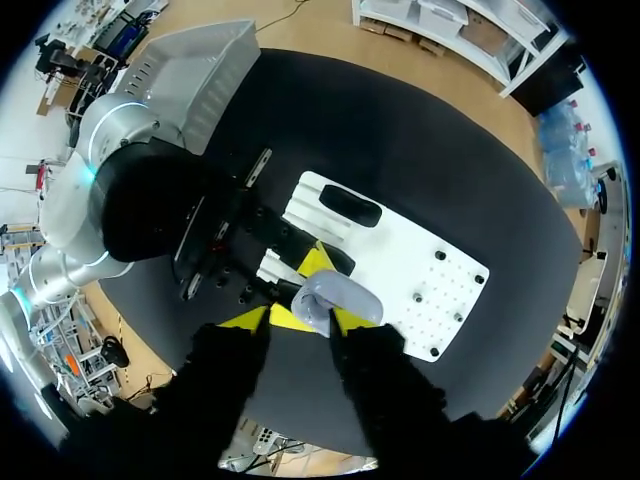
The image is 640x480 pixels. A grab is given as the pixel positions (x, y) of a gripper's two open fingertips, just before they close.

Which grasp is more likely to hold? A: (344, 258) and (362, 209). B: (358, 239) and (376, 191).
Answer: B

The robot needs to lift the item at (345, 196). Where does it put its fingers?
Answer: [[317, 185], [386, 217]]

